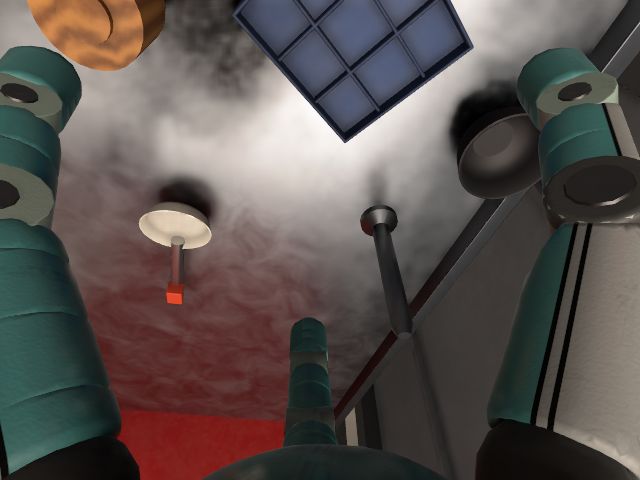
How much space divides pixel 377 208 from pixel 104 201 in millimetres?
308

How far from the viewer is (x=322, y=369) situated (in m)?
0.158

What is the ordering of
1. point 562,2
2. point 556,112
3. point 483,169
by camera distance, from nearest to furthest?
point 556,112 → point 562,2 → point 483,169

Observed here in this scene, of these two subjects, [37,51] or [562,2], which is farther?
[562,2]

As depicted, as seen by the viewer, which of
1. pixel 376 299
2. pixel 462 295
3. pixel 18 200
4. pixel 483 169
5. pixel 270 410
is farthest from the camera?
pixel 462 295

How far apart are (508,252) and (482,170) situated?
0.860 meters

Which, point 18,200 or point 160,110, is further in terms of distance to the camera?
point 160,110

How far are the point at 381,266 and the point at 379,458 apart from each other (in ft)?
1.161

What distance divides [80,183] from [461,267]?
0.454 metres

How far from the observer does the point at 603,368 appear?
49 millimetres

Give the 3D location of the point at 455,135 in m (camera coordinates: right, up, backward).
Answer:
(0.136, 0.105, -0.370)

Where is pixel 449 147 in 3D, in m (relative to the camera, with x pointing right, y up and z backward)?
(0.133, 0.095, -0.379)

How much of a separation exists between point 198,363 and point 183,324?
4.91 inches

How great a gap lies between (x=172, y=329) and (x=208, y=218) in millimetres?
253

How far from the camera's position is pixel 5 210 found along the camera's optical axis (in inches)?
2.46

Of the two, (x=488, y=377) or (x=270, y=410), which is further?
(x=488, y=377)

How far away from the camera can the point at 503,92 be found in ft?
1.120

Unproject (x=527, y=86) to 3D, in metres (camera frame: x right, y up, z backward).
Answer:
(0.058, 0.043, -0.103)

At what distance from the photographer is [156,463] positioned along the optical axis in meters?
1.377

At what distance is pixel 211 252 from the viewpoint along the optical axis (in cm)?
47.4

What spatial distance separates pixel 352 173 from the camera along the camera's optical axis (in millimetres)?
398

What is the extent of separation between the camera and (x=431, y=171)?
1.309ft

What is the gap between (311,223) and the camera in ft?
1.461
